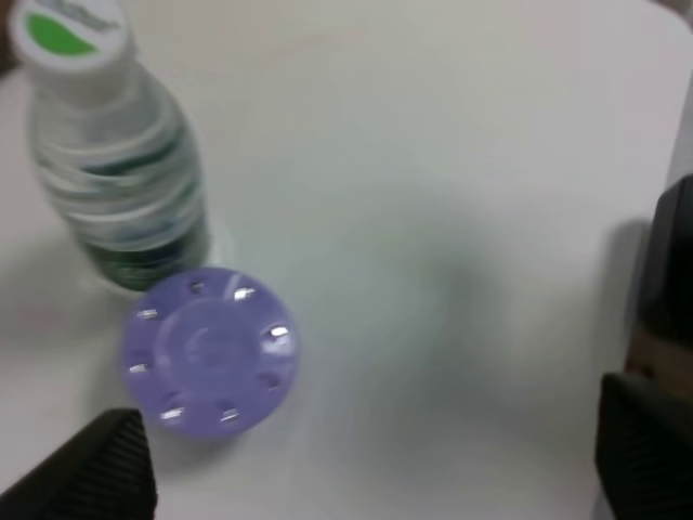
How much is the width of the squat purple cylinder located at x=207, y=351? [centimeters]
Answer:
around 7.1 cm
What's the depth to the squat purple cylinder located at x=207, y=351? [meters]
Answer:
around 0.275 m
